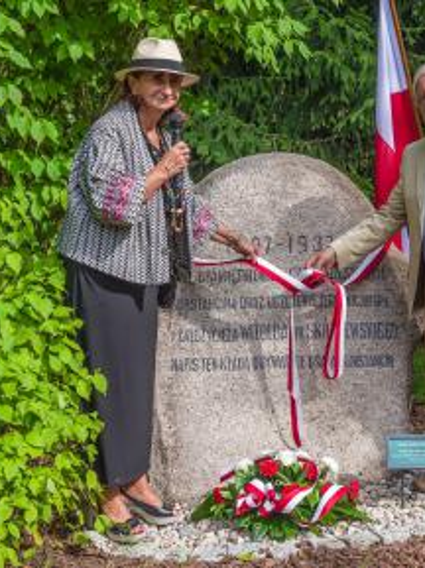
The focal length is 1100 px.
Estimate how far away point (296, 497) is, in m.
4.58
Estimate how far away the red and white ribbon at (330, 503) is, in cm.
467.6
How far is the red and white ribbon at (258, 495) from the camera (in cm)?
462.1
